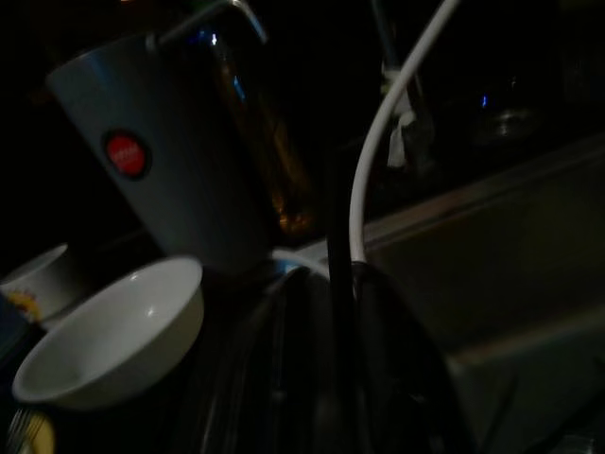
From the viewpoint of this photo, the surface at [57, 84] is 320 mm away.
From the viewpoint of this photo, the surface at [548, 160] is 387 mm away.
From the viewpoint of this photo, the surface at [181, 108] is 338 mm away.
